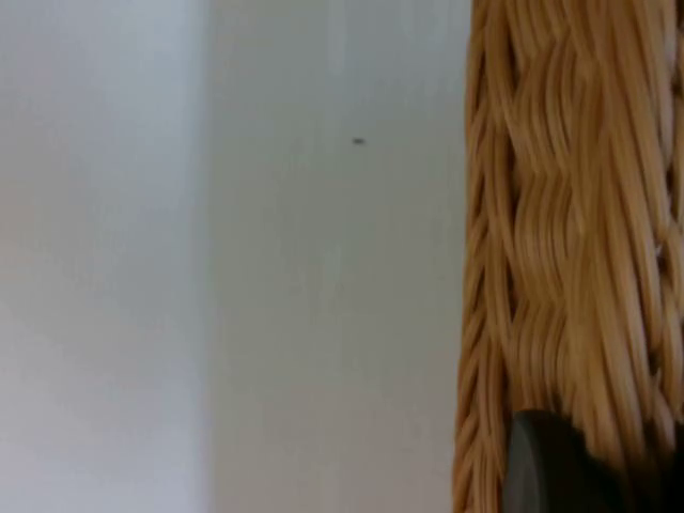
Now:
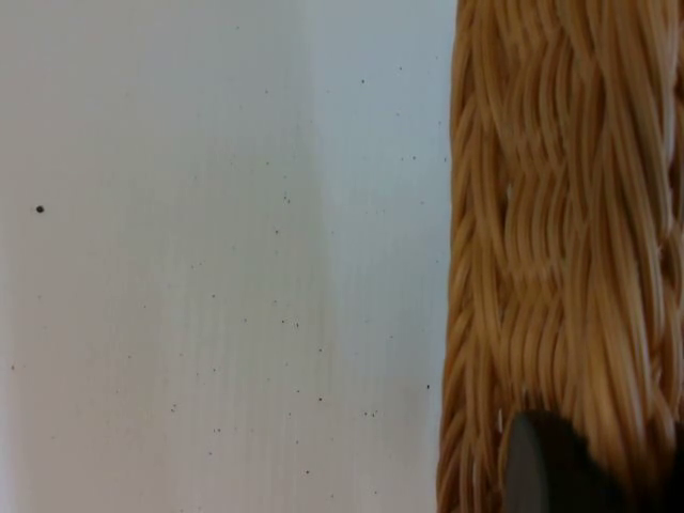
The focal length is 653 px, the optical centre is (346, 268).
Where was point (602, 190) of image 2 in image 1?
moved
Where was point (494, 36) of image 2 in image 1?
moved
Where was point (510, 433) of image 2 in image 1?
on the gripper
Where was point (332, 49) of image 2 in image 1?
out of view
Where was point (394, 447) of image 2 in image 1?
out of view
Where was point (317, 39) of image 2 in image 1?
out of view
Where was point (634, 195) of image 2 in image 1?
moved
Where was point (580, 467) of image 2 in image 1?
on the gripper
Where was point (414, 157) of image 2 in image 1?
out of view
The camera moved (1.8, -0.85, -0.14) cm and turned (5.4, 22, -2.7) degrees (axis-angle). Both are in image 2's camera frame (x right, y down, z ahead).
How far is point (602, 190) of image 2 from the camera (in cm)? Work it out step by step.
Same point in image 1: it moved, so can't triangulate
Depth by eye ≈ 9.5 cm
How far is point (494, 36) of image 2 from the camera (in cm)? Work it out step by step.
Same point in image 1: it moved, so can't triangulate
Depth by eye ≈ 12.3 cm
